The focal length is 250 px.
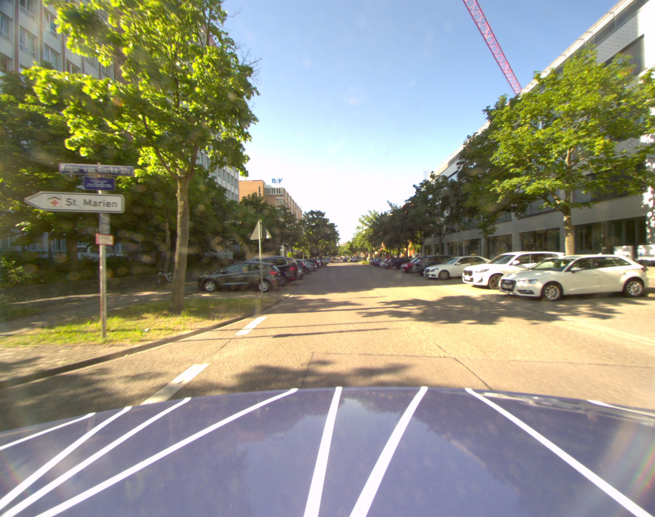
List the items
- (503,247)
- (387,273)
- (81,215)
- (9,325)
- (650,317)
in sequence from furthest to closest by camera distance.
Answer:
(503,247) → (387,273) → (9,325) → (650,317) → (81,215)

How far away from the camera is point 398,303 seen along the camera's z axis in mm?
8793

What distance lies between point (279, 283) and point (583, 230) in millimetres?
22106

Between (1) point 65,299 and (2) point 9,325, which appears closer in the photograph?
(2) point 9,325

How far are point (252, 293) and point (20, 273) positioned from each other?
384 inches

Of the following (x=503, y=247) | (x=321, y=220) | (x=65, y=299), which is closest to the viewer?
(x=65, y=299)

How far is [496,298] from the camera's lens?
29.7 feet

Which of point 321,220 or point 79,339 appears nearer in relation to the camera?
point 79,339

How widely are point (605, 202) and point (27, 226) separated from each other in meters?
31.2

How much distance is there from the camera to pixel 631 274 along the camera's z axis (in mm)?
7519

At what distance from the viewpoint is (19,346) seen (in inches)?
204

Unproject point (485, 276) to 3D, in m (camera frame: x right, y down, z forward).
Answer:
(6.93, 0.78, 10.61)

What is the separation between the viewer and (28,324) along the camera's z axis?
22.9 ft

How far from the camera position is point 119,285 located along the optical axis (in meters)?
14.8

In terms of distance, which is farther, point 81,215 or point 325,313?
point 325,313

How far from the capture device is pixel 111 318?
730 centimetres

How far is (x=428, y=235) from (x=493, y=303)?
35.7m

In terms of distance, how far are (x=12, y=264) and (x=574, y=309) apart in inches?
842

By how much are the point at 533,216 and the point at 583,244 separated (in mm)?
5332

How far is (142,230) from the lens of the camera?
48.4 feet

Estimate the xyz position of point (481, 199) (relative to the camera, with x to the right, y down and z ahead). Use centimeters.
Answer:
(1050, -398, 1662)

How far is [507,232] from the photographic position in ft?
84.5

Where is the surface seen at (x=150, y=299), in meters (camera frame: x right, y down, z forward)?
(-7.22, 1.67, 10.73)
